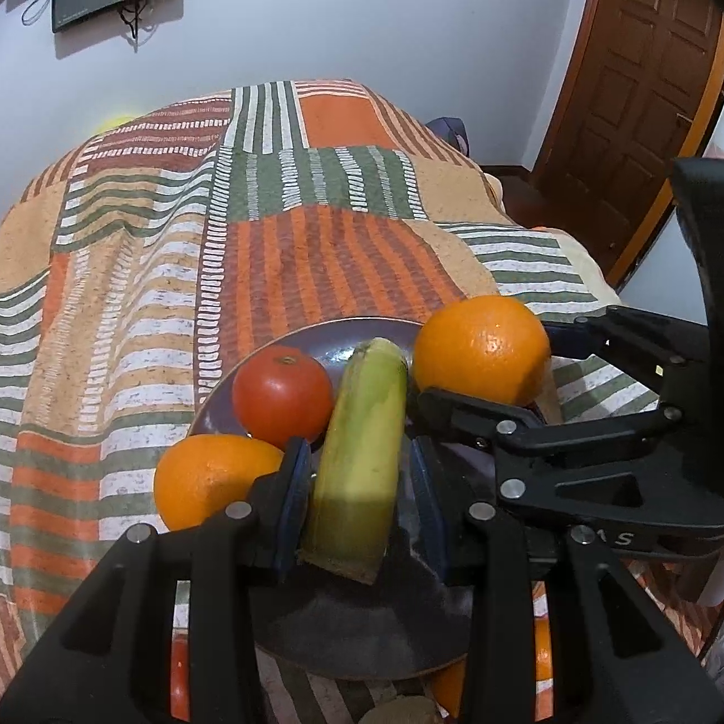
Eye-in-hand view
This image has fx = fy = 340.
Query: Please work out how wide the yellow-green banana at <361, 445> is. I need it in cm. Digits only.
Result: 3.5
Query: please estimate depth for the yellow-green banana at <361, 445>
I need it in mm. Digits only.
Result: 139
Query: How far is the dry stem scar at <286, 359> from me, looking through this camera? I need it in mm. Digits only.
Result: 155
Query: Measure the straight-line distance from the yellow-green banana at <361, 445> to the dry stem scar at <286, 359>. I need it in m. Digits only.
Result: 0.052
